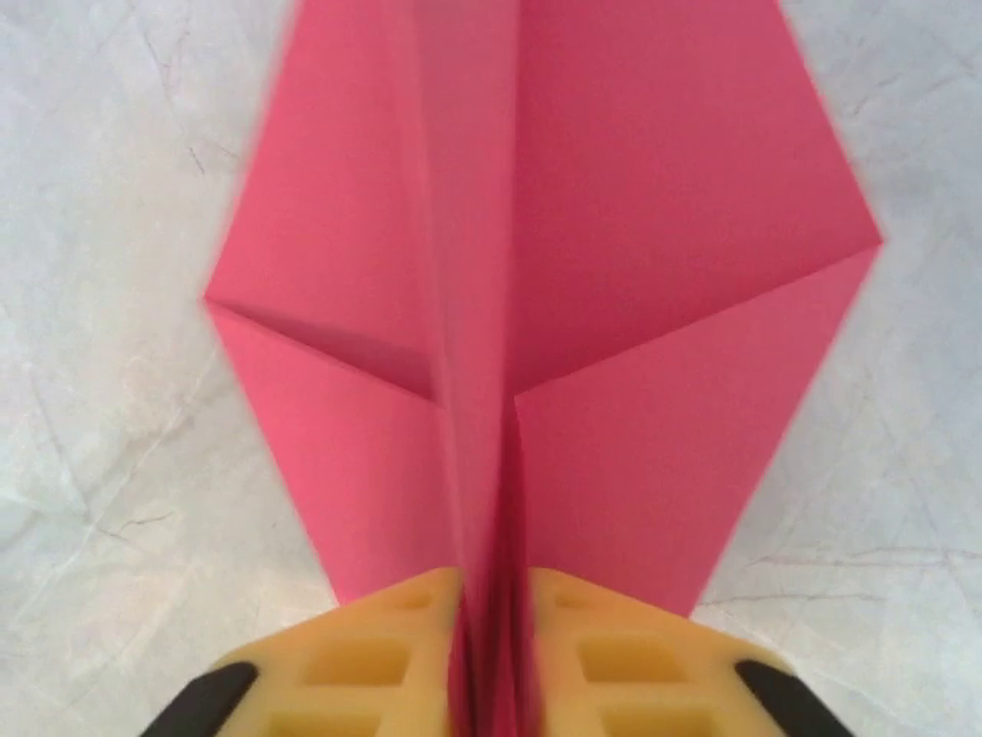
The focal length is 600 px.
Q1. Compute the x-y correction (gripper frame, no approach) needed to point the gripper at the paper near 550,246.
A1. Right 0.008m, then up 0.051m.

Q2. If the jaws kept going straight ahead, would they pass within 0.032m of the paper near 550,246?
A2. No.

